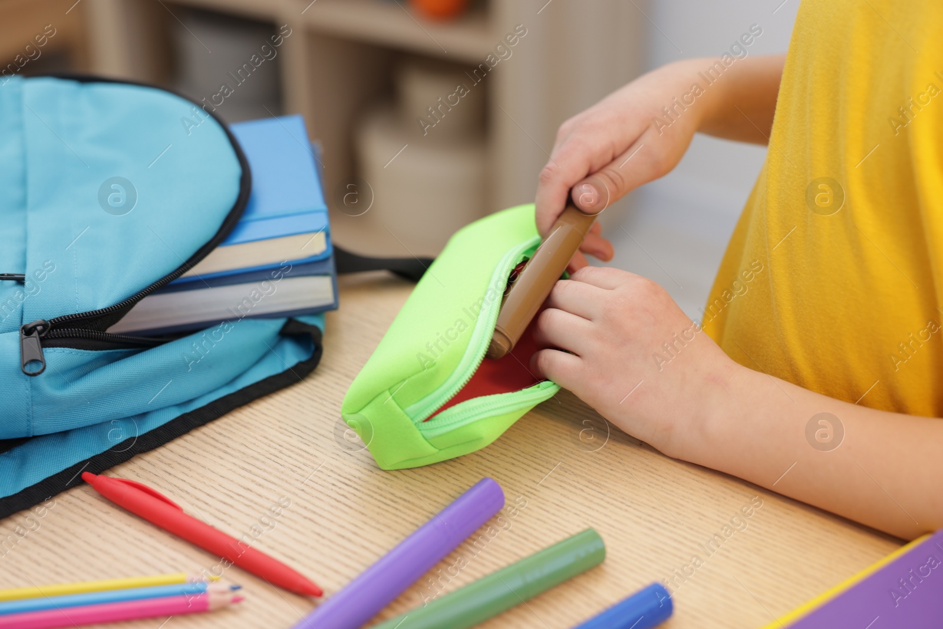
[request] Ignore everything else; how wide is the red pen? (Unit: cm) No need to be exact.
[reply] 1 cm
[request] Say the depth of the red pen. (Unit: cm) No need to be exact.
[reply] 54 cm
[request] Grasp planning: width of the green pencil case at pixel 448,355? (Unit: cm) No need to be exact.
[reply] 9 cm
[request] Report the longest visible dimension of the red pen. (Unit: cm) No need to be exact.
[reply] 13 cm
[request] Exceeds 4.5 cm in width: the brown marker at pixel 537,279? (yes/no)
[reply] No
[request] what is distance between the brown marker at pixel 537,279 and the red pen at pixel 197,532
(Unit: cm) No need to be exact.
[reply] 22 cm
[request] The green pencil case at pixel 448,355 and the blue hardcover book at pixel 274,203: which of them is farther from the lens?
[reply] The blue hardcover book
